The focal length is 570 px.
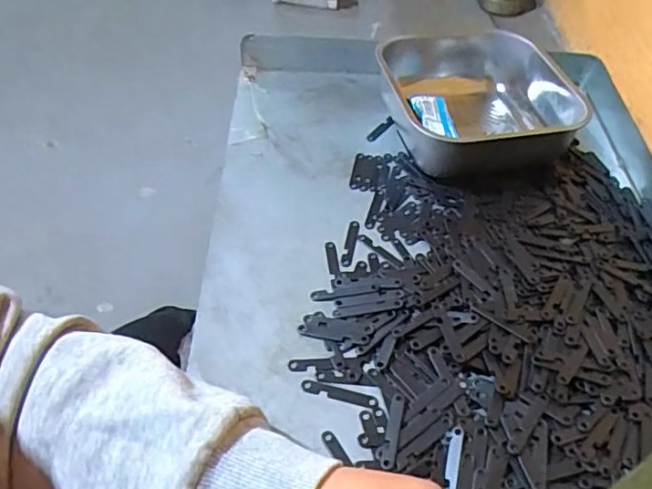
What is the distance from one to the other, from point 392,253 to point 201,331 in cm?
16.3

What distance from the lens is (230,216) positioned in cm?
48.8

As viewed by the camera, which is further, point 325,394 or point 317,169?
point 317,169

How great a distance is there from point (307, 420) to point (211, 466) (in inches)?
4.02

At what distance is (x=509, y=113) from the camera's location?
2.088 ft

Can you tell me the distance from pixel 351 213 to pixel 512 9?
216.1 centimetres

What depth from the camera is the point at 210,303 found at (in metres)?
0.429

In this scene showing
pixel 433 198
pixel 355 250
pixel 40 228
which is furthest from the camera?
pixel 40 228

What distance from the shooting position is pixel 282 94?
612 millimetres

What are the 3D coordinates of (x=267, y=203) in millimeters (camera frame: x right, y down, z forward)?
(-51, -36, 508)

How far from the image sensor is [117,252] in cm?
176.1

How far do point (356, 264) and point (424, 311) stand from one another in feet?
0.231

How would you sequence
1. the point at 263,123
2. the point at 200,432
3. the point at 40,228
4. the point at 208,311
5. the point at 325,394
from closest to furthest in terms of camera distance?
1. the point at 200,432
2. the point at 325,394
3. the point at 208,311
4. the point at 263,123
5. the point at 40,228

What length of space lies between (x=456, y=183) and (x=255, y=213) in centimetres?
18.7

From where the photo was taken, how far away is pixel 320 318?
42.2 cm

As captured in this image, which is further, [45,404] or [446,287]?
[446,287]

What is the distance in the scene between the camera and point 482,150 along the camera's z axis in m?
0.493

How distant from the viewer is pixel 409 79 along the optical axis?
0.611 meters

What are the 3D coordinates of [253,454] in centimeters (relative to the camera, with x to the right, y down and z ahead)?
(-3.6, 10.4, 28.6)

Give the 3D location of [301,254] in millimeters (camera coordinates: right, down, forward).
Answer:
(-20, 8, 466)

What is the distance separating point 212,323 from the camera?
420 mm

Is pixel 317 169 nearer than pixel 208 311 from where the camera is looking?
No

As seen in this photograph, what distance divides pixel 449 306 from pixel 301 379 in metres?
0.122
